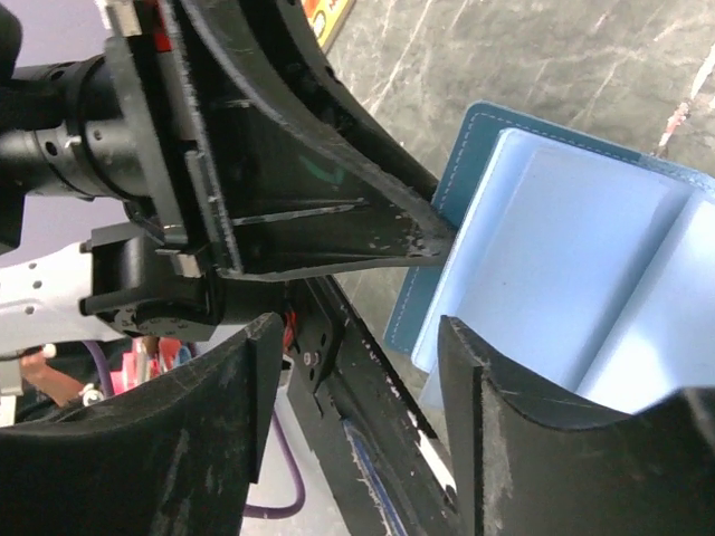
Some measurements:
Query: How do the spot at [53, 74] and the spot at [244, 357] compare, which is closer to the camera? Format: JSON
Result: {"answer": "spot at [244, 357]"}
Query: How do the spot at [371, 144] and the spot at [422, 457] compare, which is closer to the camera? Format: JSON
Result: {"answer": "spot at [371, 144]"}
Query: How do the spot at [476, 169] and the spot at [92, 434] compare, which is closer to the camera? Format: JSON
Result: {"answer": "spot at [92, 434]"}
Query: Report the depth value at the spot at [318, 353]. Measure in centimeters. Format: JSON
Result: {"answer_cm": 36.7}
Query: What's the 3D distance the spot at [476, 169] to the spot at [53, 74]? Measure in centimeters. Format: JSON
Result: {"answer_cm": 16.6}
